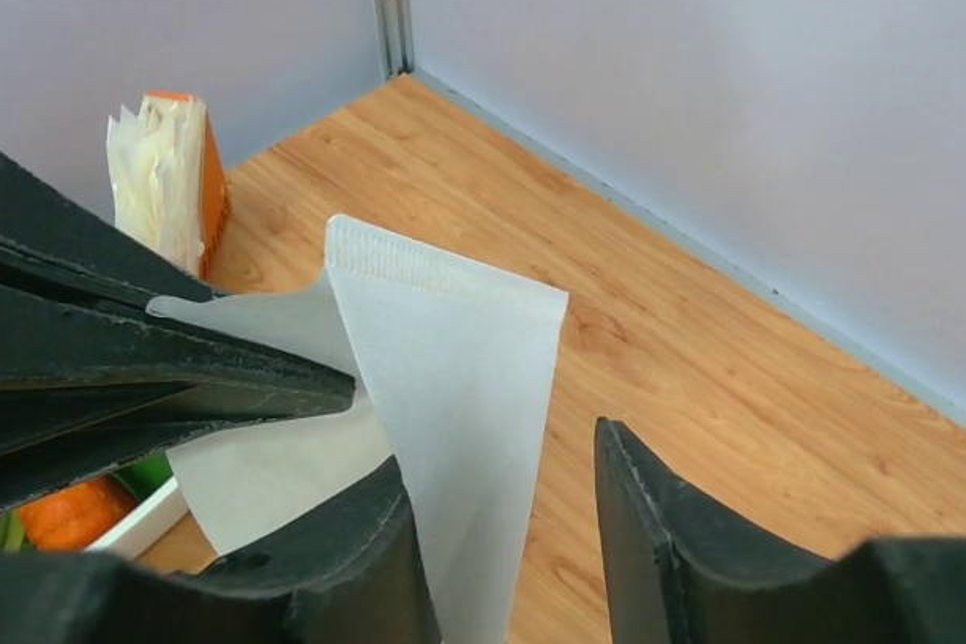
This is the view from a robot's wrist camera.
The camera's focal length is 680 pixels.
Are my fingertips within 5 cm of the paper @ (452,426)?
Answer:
Yes
